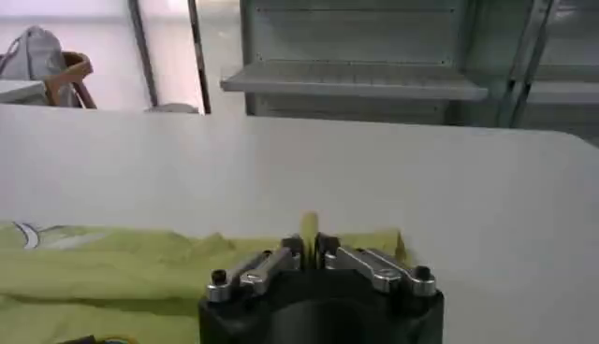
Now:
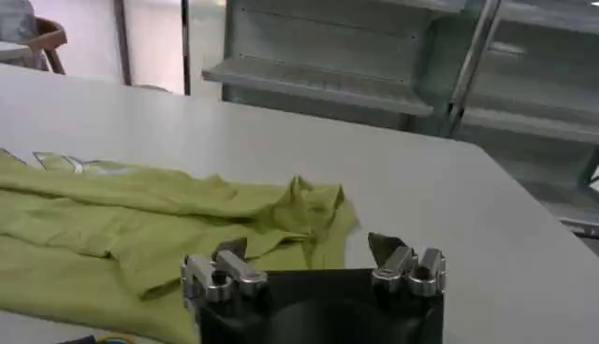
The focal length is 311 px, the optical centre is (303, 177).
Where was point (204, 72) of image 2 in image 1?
[223, 83]
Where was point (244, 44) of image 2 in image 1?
[264, 47]
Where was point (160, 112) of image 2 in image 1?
[161, 140]
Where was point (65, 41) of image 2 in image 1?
[90, 71]
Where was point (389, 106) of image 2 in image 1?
[433, 93]
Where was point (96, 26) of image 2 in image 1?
[120, 51]
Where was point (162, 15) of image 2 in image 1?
[180, 30]
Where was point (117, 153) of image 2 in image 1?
[96, 206]
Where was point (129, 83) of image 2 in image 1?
[156, 103]
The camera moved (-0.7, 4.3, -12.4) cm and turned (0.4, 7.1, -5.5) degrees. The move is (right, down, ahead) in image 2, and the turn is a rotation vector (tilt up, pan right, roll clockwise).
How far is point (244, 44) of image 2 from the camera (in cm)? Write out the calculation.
Same point in image 1: (264, 47)
Lens distortion: small
Without the rotation = (264, 47) rotated by (-0.4, -7.1, 5.5) degrees = (237, 42)
Shift in x = 237 - 244 = -7 px, too small to triangulate
Depth ~ 147.2 cm
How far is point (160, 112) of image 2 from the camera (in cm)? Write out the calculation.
Same point in image 1: (161, 140)
Lens distortion: small
Without the rotation = (161, 140) rotated by (-0.4, -7.1, 5.5) degrees = (116, 124)
Shift in x = 116 - 160 = -44 px
Pixels from centre = 116 - 303 = -187 px
Depth = (focal length * move right - pixels from centre * move ahead) / shift = (311 * (-0.7) - (-187) * (-12.4)) / (-44) = (-217.7 - 2318.8) / (-44) = -2536.5 / (-44) = 57.6 cm
